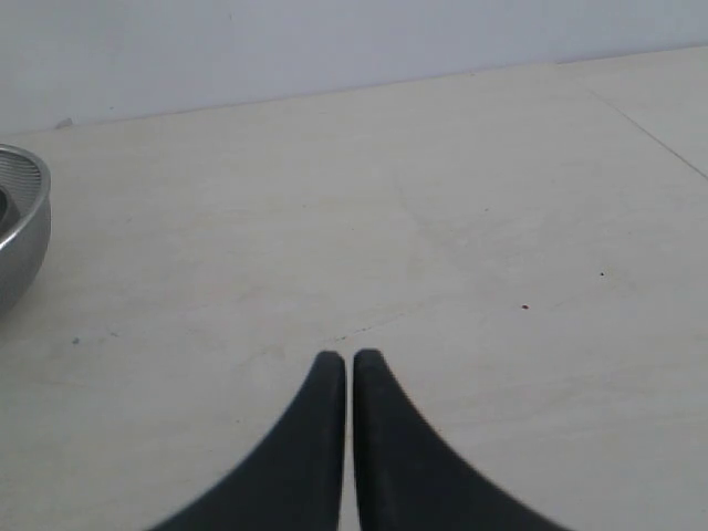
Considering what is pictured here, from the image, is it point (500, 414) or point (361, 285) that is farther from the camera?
point (361, 285)

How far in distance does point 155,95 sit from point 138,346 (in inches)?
14.32

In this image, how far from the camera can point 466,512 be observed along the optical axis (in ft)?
0.20

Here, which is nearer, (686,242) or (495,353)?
(495,353)

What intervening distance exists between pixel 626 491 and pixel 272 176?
1.272 ft

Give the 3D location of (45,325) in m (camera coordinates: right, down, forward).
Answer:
(-0.216, 0.059, 0.387)

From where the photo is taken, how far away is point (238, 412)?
0.32 m

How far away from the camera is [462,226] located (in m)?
0.45

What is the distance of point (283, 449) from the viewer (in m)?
0.08

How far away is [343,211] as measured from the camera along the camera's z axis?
0.48 metres

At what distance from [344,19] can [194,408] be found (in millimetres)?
460

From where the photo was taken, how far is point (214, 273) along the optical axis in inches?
16.60

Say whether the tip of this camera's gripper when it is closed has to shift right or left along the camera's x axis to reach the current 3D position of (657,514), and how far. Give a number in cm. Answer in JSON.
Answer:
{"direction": "right", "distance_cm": 14.3}

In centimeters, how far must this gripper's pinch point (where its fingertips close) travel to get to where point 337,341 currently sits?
24.0

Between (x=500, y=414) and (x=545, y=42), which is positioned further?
(x=545, y=42)

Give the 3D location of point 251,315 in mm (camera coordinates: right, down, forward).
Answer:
(-71, 52, 383)

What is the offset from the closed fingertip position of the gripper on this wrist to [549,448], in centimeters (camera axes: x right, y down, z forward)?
(10.4, 7.6, 16.8)

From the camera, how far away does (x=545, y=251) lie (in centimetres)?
41.8

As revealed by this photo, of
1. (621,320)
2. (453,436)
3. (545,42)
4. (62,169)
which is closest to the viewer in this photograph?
(453,436)

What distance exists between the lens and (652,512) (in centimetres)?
25.8

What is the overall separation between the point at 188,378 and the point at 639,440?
0.849 ft

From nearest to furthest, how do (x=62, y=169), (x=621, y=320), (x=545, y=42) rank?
(x=621, y=320), (x=62, y=169), (x=545, y=42)

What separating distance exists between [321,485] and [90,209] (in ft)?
1.64

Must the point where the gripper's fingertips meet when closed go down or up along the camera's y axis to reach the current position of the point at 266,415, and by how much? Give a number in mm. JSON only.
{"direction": "down", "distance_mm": 68}

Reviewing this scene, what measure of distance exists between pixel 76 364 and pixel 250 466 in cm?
33.2

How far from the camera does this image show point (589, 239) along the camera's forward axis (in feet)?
1.40

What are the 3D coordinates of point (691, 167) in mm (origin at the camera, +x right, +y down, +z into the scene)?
(309, -68, 501)
